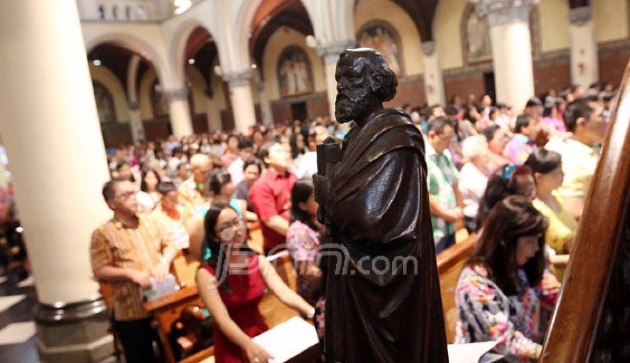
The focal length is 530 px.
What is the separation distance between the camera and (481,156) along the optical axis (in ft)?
14.9

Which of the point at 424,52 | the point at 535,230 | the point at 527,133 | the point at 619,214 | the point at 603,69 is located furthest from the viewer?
the point at 424,52

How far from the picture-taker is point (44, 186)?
422 centimetres

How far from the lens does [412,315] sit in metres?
1.33

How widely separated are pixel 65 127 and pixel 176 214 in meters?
1.43

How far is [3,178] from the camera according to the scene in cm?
929

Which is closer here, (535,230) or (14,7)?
(535,230)

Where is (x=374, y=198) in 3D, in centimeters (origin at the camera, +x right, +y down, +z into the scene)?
(15, 4, 129)

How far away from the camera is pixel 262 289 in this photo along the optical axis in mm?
2889

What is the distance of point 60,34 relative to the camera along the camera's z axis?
13.7 feet

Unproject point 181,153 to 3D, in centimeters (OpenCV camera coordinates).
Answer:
(-241, -50, 960)

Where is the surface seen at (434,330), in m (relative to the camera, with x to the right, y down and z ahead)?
(0.31, 0.39, 1.39)

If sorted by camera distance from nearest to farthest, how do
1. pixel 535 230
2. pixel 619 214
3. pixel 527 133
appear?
pixel 619 214 → pixel 535 230 → pixel 527 133

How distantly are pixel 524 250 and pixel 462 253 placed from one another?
3.39 feet

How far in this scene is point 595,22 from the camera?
559 inches

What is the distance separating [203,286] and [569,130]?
170 inches

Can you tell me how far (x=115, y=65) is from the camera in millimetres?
27281

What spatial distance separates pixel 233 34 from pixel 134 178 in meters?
9.70

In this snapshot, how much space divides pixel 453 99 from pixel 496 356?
14700 millimetres

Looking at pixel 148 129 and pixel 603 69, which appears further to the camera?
pixel 148 129

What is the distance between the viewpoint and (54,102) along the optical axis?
13.6 feet

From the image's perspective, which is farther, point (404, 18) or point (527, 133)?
point (404, 18)

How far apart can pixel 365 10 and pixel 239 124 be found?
7527 mm
